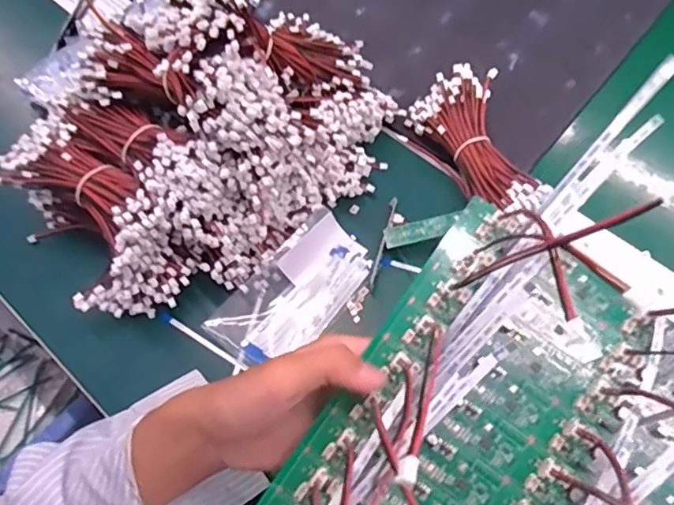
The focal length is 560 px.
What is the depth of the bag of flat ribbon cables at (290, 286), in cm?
47.2
